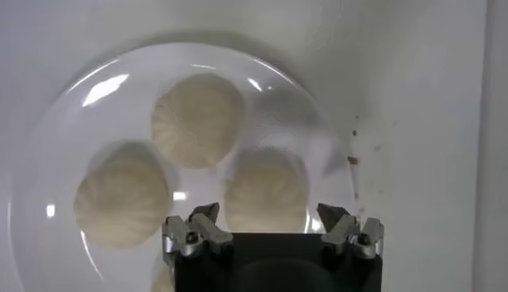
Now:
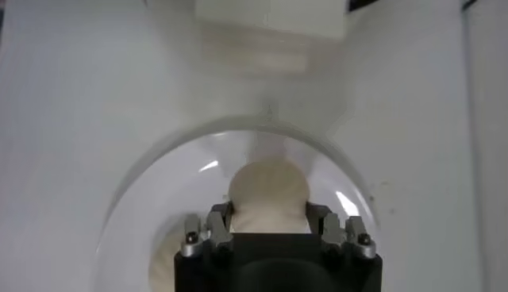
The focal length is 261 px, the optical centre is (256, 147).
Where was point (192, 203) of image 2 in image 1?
[135, 127]
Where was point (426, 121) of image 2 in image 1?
[425, 39]
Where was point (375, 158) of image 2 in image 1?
[358, 82]
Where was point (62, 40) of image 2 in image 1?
out of view
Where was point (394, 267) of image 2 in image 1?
[371, 209]
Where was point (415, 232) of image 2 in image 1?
[399, 171]
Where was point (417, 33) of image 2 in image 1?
out of view
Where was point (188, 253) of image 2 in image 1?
on the gripper
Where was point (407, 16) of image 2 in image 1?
out of view
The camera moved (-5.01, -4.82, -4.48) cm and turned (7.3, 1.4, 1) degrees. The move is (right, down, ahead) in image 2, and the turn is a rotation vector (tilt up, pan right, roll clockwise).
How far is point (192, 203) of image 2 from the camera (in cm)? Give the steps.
Match in image 1: (135, 127)
Lens distortion: small
Corrected for the turn = (135, 127) rotated by (-7.3, -1.4, -1) degrees = (127, 162)
Shift in x = 127 - 192 = -65 px
Pixels from centre = 127 - 256 = -129 px
Depth = (focal length * move right - pixels from centre * move ahead) / shift = (261 * (-5.01) - (-129) * (-4.48)) / (-65) = (-1307.61 - 577.92) / (-65) = -1885.53 / (-65) = 29.0 cm
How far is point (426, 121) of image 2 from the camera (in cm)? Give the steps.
Match in image 1: (425, 39)
Lens distortion: small
Corrected for the turn = (425, 39) rotated by (-7.3, -1.4, -1) degrees = (408, 75)
Shift in y = 75 - 121 = -46 px
Pixels from centre = 75 - 147 = -72 px
Depth = (focal length * move down - pixels from centre * move ahead) / shift = (261 * (-4.82) - (-72) * (-4.48)) / (-46) = (-1258.02 - 322.56) / (-46) = -1580.58 / (-46) = 34.4 cm
